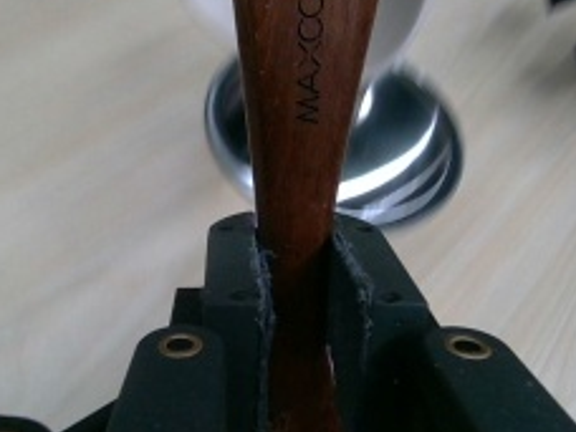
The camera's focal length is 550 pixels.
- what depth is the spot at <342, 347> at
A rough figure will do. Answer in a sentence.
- The spot at <342, 347> appears at a camera distance of 0.08 m.
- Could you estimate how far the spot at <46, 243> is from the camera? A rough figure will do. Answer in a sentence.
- In this image, the depth of the spot at <46, 243> is roughly 0.24 m.
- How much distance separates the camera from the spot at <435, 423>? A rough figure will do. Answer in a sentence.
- Seen from the camera, the spot at <435, 423> lies at a depth of 0.06 m.
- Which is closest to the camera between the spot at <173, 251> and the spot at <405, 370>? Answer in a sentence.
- Between the spot at <173, 251> and the spot at <405, 370>, the one closer to the camera is the spot at <405, 370>.
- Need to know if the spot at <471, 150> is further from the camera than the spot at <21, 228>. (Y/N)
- Y
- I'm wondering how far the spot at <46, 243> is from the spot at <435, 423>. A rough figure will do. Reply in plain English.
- Straight-line distance, the spot at <435, 423> to the spot at <46, 243>: 0.21 m.
